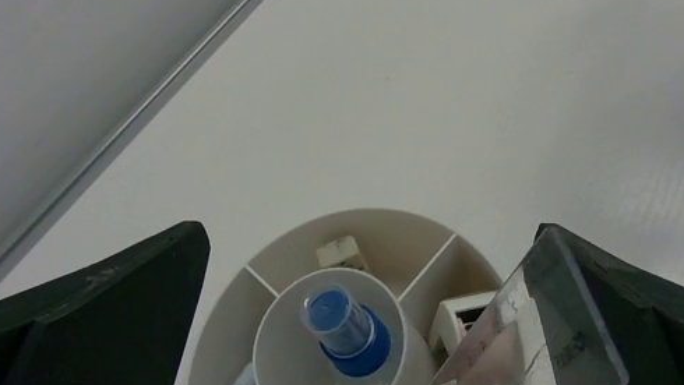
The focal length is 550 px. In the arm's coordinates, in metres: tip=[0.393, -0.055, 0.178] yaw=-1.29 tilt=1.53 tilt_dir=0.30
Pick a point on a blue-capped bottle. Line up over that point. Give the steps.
Blue-capped bottle: pixel (353, 336)
Going straight down, the gripper lands at: (427, 338)
Error right in the image: about -0.019 m
Error up in the image: about -0.009 m
Image right, in the arm's axes = (cos(yaw), sin(yaw)) = (cos(-1.29), sin(-1.29)) = (0.277, -0.961)
Image up, in the arm's axes = (-sin(yaw), cos(yaw)) = (0.961, 0.277)
Move = error right * image right + error up * image up = -0.019 * (0.277, -0.961) + (-0.009) * (0.961, 0.277) = (-0.014, 0.016) m
New position = tip + move = (0.393, -0.055) + (-0.014, 0.016) = (0.379, -0.039) m
Distance to move = sqrt((-0.014)^2 + 0.016^2) = 0.021 m
Lined up already (within 0.02 m)? 0.021 >= 0.02, so no
